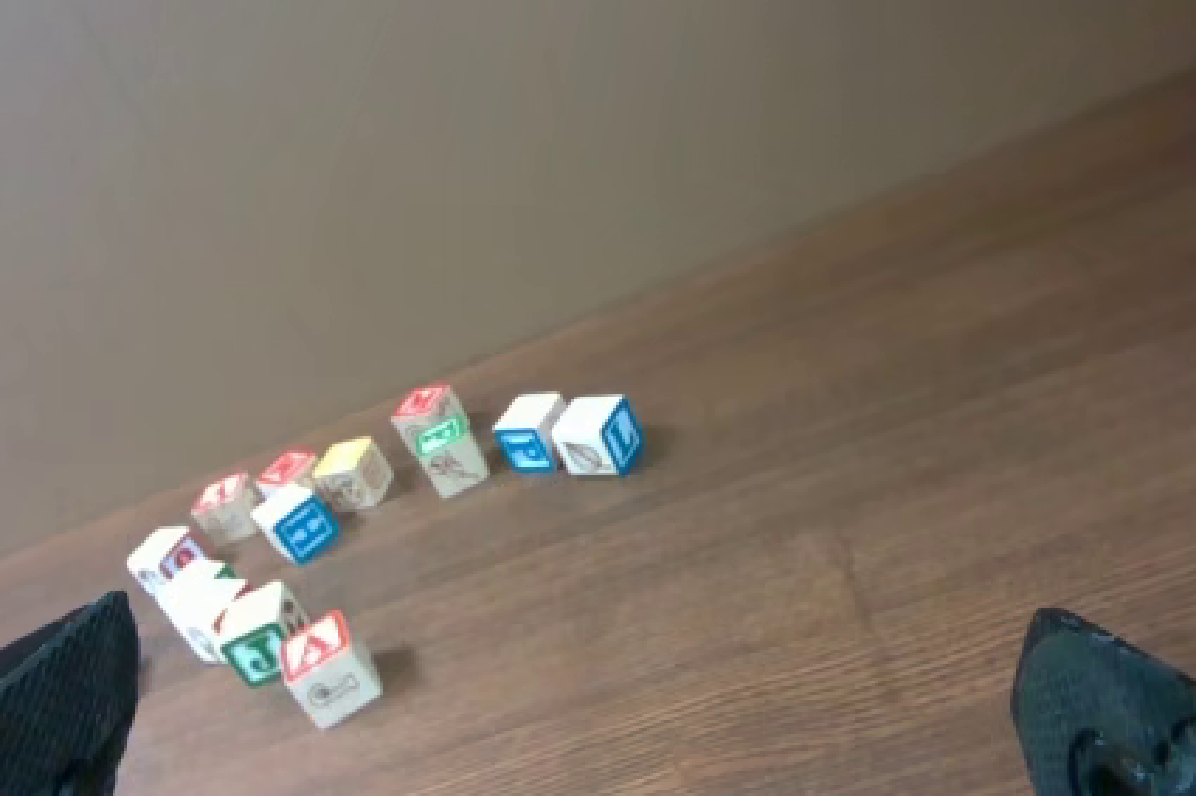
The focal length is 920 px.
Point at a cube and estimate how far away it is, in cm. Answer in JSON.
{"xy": [595, 428], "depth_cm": 44.4}
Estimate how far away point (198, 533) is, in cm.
58.3
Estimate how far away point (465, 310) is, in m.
0.633
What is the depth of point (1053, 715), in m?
0.087
